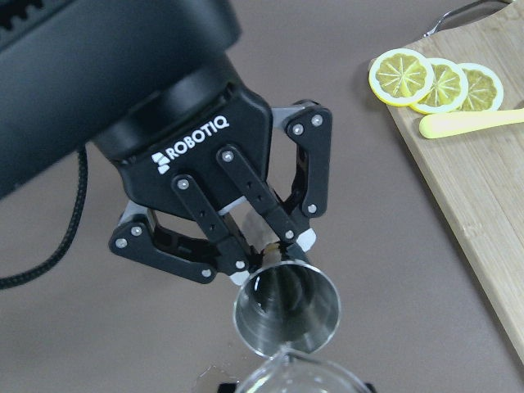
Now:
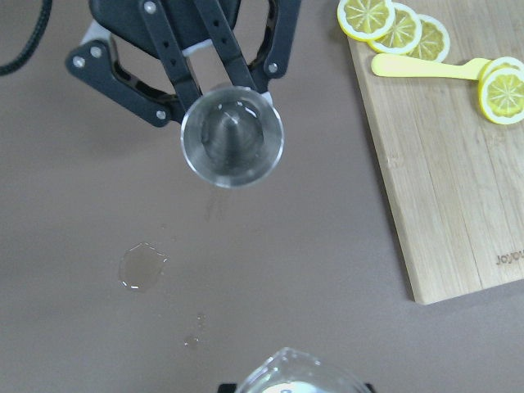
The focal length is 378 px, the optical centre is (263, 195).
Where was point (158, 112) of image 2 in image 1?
[203, 271]
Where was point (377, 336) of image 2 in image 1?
out of view
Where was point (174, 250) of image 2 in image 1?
[246, 369]
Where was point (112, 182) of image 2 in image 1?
[171, 305]
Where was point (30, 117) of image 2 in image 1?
[83, 252]
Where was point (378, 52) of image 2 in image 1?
[424, 114]
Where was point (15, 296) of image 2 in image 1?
out of view
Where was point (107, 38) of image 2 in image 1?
[145, 212]
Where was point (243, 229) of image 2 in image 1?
hidden
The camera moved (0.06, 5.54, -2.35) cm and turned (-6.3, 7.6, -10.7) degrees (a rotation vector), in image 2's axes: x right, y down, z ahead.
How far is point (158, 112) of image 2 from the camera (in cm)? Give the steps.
In image 1: (203, 271)
Lens distortion: small
With the camera's turn undone = (203, 271) rotated by (6.3, -7.6, 10.7) degrees = (142, 213)
Parallax in y = 213 − 112 = 101 px
Pixels from centre = 213 − 195 = 18 px
Depth = (focal length × move down − pixels from centre × move ahead) / parallax = (378 × 5.54 − 18 × (-2.35)) / 101 = (2094.12 − (-42.3)) / 101 = 2136.42 / 101 = 21.2 cm
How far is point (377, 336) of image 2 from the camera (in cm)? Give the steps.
In image 1: out of view, so can't triangulate
Estimated depth ≈ 37.8 cm
